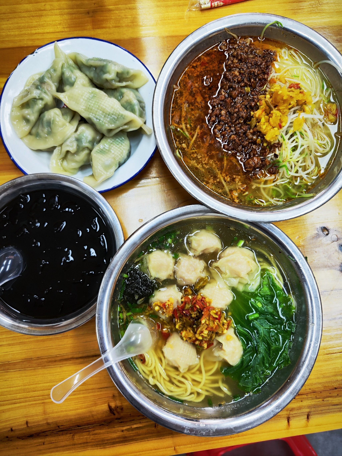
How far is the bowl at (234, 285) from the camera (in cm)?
36.5
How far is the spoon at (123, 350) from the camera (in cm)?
32.4
